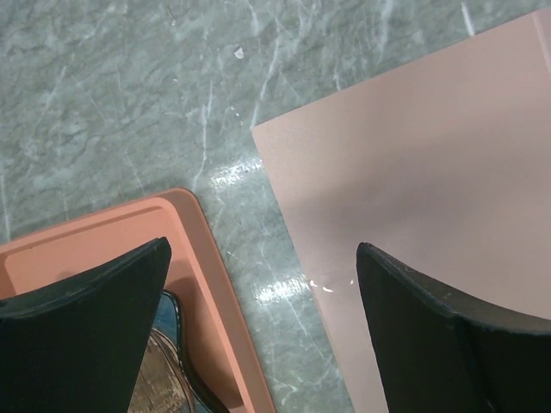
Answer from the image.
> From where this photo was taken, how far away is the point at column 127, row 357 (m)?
~0.110 metres
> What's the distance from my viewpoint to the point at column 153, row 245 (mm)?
~134 millimetres
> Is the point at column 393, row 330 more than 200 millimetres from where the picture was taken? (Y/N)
N
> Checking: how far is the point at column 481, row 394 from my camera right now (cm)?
~6.3 centimetres
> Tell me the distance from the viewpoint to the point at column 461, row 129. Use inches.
~10.7 inches
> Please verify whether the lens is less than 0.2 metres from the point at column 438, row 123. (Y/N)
N
